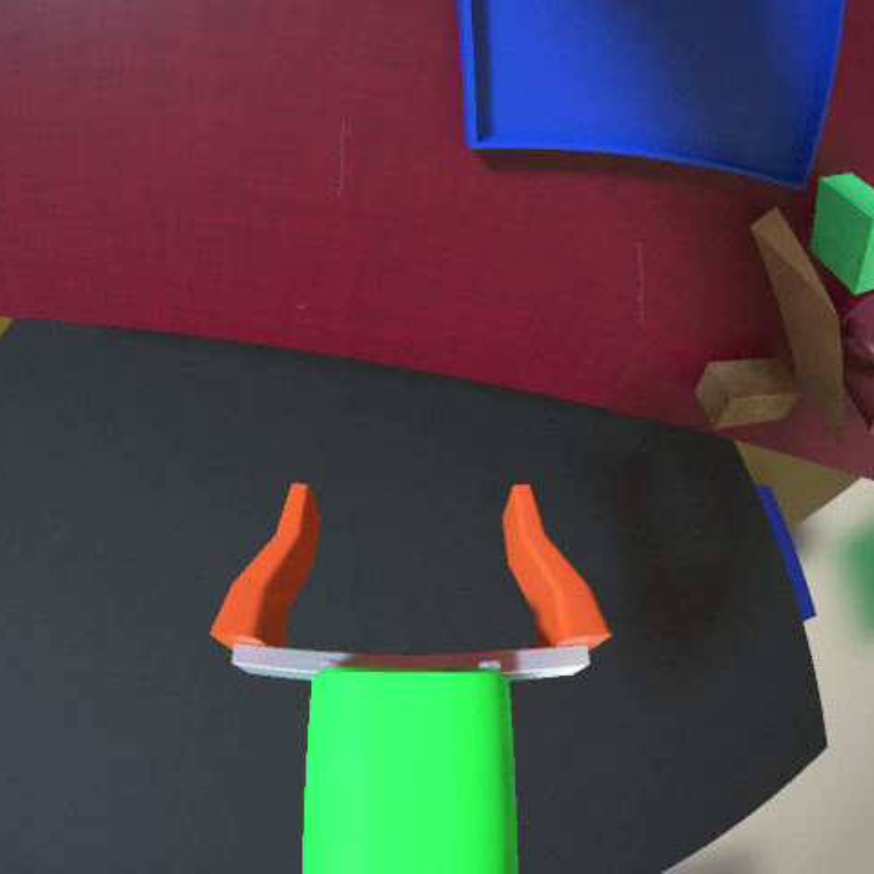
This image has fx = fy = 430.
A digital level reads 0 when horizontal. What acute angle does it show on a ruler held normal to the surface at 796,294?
0 deg.
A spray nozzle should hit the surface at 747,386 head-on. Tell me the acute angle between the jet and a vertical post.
90 deg.
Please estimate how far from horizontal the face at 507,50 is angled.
0 deg.
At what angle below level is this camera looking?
37 deg.
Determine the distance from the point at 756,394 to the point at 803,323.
57 millimeters.
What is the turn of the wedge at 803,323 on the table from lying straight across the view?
42 deg.
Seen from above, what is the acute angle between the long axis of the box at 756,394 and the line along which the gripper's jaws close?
8 deg.
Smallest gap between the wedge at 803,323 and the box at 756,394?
12 millimeters.
